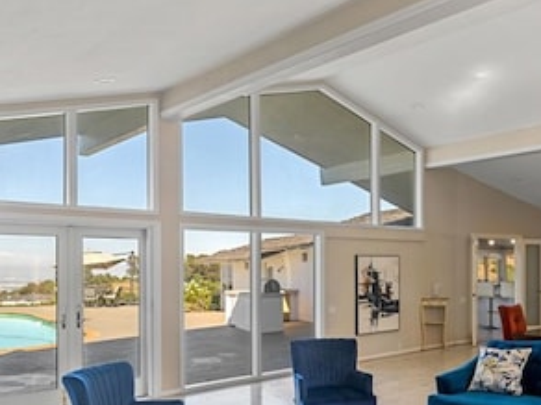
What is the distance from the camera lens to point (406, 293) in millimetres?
9247

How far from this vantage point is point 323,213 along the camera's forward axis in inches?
331

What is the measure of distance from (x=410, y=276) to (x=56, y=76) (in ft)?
20.3

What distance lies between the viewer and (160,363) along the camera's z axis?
6.67 metres

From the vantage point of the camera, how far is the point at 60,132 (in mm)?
6459

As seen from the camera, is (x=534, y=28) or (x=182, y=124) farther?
(x=182, y=124)

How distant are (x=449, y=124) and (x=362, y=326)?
10.9ft

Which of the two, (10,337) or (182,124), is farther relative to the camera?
(182,124)

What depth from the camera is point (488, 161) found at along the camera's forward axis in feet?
32.2

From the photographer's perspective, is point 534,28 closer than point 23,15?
No

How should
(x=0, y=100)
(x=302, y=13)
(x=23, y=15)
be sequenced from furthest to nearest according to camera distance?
(x=0, y=100), (x=302, y=13), (x=23, y=15)

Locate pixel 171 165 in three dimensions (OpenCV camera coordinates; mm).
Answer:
(-1121, -411, 7033)

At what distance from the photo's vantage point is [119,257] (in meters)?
6.69

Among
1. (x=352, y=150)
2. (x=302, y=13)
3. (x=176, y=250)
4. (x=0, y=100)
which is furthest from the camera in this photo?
(x=352, y=150)

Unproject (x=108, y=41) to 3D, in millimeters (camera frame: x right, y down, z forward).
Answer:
(-1139, -1140, 4450)

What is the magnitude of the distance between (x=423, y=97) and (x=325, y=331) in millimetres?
3561

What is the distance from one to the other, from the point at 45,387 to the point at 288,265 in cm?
338

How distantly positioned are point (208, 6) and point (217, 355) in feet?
15.2

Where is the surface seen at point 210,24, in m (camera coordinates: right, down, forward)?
(-0.42, -1.29, 4.49)

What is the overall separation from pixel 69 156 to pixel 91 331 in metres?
1.86

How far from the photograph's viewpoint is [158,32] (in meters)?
4.45

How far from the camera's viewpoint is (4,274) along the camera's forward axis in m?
5.95

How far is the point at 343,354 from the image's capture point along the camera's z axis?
5.25 meters
